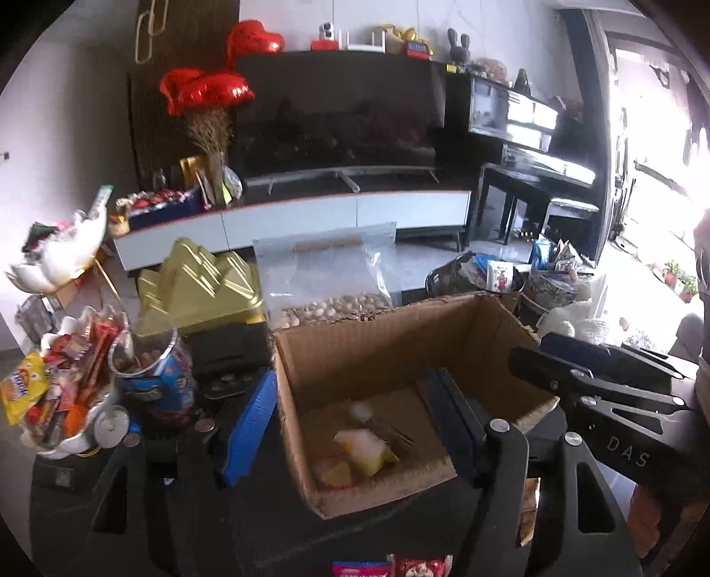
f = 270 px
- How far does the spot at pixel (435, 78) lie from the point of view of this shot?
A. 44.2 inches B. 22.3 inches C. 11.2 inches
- A
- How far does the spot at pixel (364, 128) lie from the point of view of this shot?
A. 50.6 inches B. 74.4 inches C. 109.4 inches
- A
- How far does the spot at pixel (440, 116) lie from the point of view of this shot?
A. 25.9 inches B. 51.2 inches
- B
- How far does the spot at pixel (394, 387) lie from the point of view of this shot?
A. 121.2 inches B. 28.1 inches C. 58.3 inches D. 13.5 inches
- D
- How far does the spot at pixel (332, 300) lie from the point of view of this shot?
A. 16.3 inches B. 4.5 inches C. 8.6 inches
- A
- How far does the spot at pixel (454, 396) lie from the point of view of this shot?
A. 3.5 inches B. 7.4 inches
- A
